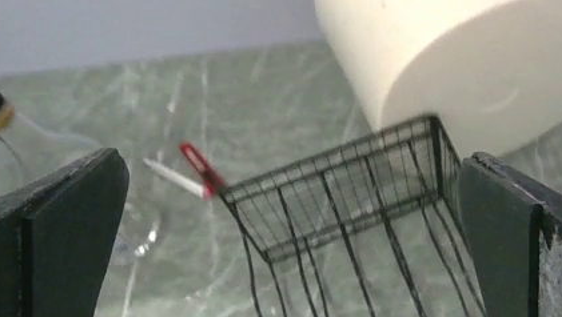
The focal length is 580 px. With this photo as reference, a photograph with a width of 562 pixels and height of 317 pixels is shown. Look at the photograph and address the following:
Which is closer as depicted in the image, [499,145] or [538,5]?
[538,5]

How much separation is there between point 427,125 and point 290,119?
24.1 centimetres

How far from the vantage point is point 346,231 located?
606mm

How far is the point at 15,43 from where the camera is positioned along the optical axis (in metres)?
0.839

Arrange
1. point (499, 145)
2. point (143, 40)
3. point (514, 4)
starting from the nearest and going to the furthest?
point (514, 4) < point (499, 145) < point (143, 40)

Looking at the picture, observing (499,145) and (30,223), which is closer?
(30,223)

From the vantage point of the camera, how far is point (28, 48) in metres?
0.847

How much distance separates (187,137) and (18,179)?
207 mm

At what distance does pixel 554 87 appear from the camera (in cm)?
51.2

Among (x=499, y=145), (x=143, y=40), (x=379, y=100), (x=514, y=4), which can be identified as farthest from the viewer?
(x=143, y=40)

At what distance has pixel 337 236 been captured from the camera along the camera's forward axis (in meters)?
0.612

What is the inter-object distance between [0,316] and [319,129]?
23.60 inches

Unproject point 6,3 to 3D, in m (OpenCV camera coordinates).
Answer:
(-0.367, -0.209, 0.773)

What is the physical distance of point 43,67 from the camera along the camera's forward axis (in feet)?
2.882

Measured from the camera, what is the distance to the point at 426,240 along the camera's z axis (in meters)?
0.583

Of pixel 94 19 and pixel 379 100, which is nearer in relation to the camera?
pixel 379 100

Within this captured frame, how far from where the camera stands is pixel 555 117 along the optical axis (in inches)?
22.18

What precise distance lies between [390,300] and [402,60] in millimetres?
249

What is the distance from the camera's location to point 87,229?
13.0 centimetres

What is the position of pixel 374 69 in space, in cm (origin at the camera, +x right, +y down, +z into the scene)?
(7.6, -7.2, 46.3)

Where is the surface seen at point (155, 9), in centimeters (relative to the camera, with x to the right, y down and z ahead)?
(-16.4, -19.6, 75.2)

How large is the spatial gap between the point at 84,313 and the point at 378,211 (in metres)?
0.492

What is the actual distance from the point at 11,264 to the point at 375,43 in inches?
15.53
